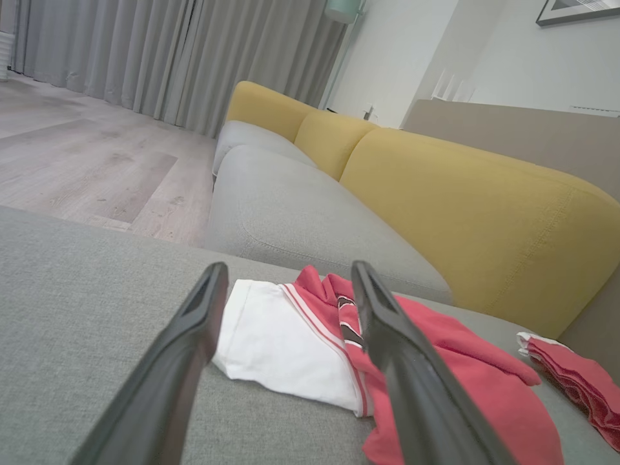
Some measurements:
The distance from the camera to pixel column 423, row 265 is 80cm.
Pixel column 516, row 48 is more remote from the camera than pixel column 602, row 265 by 88cm.
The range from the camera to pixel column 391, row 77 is 217cm.
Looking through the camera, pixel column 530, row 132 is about 114cm away.
